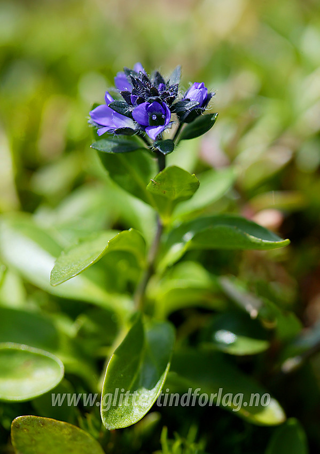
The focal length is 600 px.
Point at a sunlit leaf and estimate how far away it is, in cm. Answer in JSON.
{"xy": [51, 437], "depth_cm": 9.3}
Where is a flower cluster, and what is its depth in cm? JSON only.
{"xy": [148, 103], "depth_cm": 8.5}
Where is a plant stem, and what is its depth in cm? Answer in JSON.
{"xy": [151, 251], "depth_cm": 10.3}
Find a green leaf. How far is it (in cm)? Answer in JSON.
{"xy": [218, 237], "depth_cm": 9.7}
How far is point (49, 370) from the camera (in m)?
0.098
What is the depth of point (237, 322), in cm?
10.9
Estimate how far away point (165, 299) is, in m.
0.110
